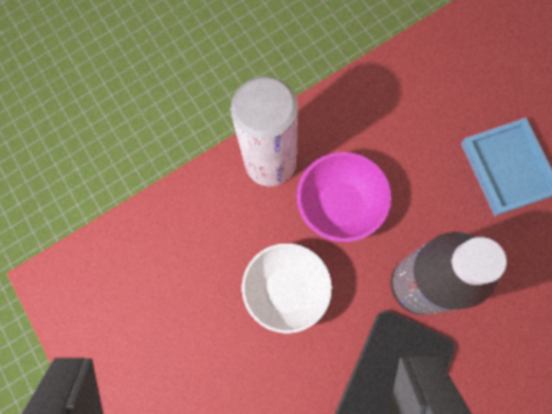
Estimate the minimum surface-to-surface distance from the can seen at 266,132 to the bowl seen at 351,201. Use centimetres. 1.4
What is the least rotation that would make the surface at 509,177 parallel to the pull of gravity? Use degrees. 90
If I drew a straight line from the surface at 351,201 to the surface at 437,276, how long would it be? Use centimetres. 15.7
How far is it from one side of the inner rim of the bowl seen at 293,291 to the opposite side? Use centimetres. 7.8
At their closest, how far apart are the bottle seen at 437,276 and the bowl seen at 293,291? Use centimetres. 6.0
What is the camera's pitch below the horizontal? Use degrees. 75
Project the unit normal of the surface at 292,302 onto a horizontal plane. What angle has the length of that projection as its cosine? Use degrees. 89
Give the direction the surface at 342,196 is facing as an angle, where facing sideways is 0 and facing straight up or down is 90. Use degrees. 90
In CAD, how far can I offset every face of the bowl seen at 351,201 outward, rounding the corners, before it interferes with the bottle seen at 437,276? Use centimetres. 3.7
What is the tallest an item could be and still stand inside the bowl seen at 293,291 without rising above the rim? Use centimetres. 3.1
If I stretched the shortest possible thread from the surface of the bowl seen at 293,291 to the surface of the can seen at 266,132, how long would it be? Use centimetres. 6.8
